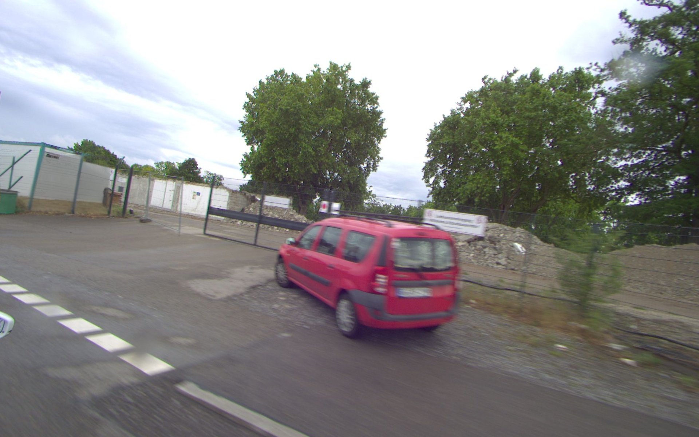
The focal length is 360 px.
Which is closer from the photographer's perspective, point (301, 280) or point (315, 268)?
point (315, 268)

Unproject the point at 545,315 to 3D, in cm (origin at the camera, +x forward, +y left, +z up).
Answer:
(706, -382, -165)

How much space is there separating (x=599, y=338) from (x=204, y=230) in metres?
12.8

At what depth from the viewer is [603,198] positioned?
3278 centimetres

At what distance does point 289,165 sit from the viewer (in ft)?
168

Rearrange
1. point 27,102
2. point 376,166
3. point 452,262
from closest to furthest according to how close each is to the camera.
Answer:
point 452,262, point 27,102, point 376,166

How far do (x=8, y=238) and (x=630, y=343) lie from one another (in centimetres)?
1459

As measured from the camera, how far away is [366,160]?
192 feet

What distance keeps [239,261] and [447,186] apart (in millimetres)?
33904

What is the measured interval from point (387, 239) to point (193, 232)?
10.7m

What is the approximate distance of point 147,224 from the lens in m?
14.0

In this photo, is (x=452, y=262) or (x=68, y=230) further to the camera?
(x=68, y=230)

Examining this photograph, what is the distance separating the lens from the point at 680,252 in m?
18.3

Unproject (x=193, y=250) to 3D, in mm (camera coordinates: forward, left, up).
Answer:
(10323, 4536, -621)

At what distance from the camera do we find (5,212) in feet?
46.5

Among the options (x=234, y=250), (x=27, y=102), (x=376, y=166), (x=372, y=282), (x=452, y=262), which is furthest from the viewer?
(x=376, y=166)

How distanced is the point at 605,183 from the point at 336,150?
3268cm

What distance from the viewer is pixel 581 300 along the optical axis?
294 inches

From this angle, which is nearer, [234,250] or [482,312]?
[482,312]

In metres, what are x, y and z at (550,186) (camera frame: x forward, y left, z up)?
(39.24, -21.78, 4.41)

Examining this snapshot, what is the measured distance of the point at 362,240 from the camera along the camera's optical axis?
777 cm

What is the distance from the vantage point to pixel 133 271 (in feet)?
24.7

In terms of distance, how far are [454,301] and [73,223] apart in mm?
14088
